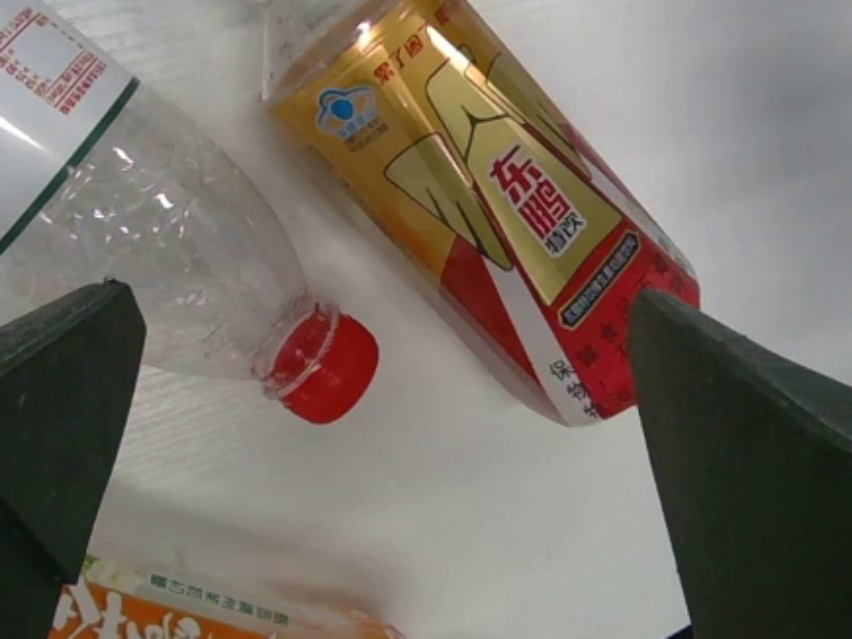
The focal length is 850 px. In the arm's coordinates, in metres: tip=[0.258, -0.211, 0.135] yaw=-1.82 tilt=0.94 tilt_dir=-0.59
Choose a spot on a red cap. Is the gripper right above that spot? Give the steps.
Red cap: pixel (330, 345)
Going straight down, the gripper lands at: (261, 263)
Gap right in the picture ≈ 0.020 m
Gap up in the picture ≈ -0.024 m
Picture right, in the arm's axes = (cos(yaw), sin(yaw)) = (cos(-1.82), sin(-1.82)) = (-0.247, -0.969)
Picture up, in the arm's axes = (-sin(yaw), cos(yaw)) = (0.969, -0.247)
Move = gap right * picture right + gap up * picture up = 0.020 * (-0.247, -0.969) + (-0.024) * (0.969, -0.247) = (-0.028, -0.013) m
Target = tip + move = (0.258, -0.211) + (-0.028, -0.013) = (0.230, -0.224) m
Distance to move = sqrt((-0.028)^2 + (-0.013)^2) = 0.031 m
Lined up (within 0.02 m)? 0.031 >= 0.02, so no
